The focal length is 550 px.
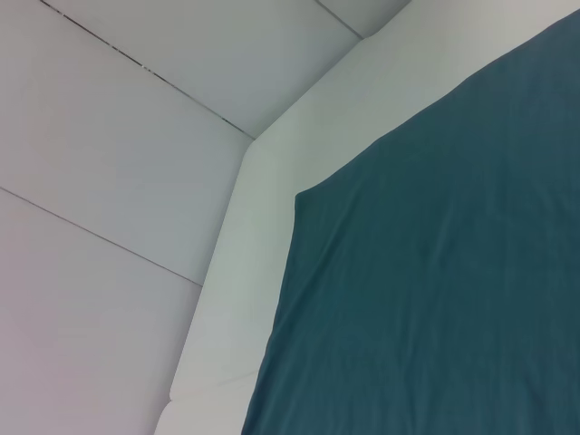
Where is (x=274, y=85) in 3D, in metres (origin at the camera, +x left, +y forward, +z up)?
(0.046, 1.176, 0.287)

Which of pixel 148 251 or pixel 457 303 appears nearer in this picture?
pixel 457 303

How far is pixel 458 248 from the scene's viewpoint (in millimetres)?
512

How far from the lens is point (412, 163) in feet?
2.159

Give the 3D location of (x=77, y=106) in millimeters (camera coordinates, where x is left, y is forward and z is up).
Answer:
(422, 1071, 219)

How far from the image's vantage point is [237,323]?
2.828ft

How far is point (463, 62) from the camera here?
26.83 inches

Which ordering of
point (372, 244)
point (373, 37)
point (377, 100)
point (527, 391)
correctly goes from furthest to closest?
point (373, 37) → point (377, 100) → point (372, 244) → point (527, 391)

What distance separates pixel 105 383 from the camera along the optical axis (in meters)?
0.926

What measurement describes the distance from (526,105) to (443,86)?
0.171 m

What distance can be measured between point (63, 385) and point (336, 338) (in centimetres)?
51.8

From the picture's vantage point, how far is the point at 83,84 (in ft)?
3.576

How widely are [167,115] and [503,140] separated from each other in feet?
2.703

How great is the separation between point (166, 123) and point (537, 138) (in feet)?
2.808

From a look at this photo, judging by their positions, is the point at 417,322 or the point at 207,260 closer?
the point at 417,322

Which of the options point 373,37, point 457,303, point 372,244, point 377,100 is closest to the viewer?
point 457,303

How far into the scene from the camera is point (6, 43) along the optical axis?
1.019 metres

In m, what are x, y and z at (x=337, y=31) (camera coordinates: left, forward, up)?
(-0.078, 1.033, 0.353)

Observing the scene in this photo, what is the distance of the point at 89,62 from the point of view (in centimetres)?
110.9

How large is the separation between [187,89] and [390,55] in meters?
0.509

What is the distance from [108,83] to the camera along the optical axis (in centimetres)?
112.3

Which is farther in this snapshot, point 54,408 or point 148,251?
point 148,251

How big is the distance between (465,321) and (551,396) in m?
0.105
